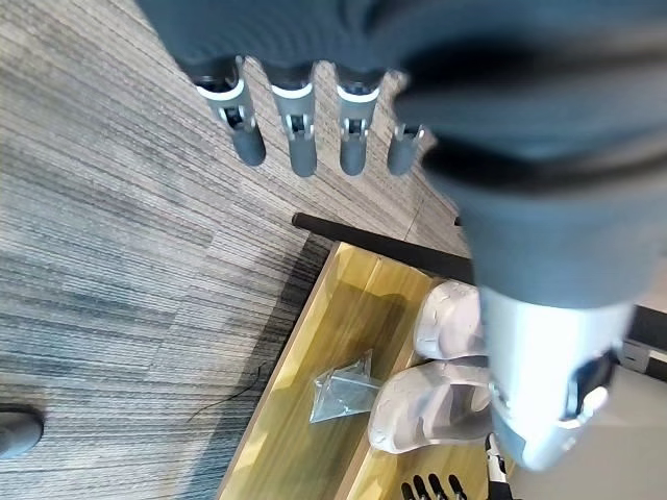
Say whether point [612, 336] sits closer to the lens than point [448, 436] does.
Yes
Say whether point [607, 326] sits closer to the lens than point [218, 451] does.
Yes
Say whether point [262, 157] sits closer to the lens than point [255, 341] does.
Yes
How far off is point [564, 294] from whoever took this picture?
8.5 centimeters
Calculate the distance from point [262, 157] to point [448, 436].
35.6 centimeters
